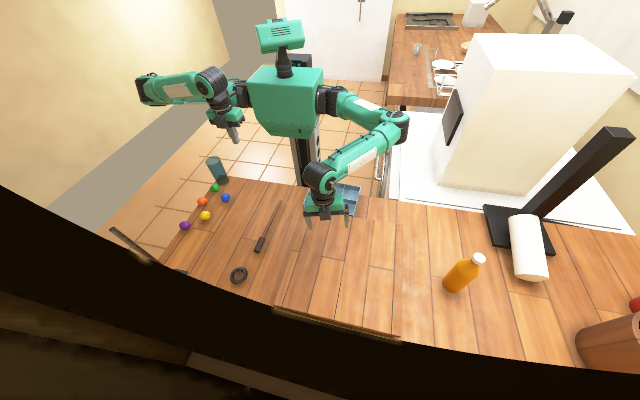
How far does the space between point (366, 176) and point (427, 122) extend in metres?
0.976

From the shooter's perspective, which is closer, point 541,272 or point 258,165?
point 541,272

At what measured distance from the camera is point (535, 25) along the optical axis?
2.913 metres

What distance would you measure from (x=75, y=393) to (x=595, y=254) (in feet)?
4.934

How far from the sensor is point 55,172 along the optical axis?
8.033 feet

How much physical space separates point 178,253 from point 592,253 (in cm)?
165.3

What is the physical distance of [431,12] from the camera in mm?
3165

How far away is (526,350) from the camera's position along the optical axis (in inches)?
28.03

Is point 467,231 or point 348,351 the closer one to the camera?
point 348,351

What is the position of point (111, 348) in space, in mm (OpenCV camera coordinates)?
(-885, 630, 988)

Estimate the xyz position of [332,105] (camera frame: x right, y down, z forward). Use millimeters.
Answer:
(57, -432, 1065)

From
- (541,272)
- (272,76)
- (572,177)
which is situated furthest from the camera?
(272,76)

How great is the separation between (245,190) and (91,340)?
2.735 ft

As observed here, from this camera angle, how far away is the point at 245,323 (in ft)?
0.092

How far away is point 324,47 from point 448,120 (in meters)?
3.346

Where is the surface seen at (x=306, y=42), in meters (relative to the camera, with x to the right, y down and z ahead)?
(-0.217, -2.526, 3.734)

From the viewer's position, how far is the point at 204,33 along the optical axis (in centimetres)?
413.1

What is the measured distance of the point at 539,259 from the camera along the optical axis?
0.791 meters

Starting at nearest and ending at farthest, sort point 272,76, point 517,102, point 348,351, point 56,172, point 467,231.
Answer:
point 348,351
point 517,102
point 467,231
point 272,76
point 56,172

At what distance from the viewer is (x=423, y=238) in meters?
0.976

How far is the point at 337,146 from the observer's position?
285.6cm

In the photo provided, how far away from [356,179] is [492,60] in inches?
66.56

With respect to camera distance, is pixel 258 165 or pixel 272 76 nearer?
pixel 272 76
